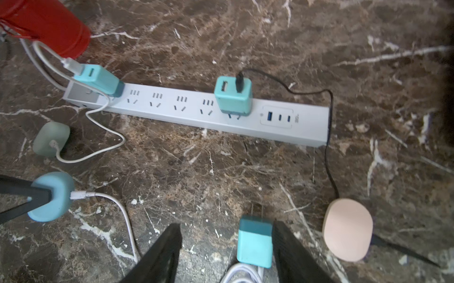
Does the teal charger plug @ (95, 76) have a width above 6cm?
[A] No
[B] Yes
A
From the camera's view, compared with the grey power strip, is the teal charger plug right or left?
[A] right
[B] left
B
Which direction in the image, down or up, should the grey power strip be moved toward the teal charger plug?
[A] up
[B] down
A
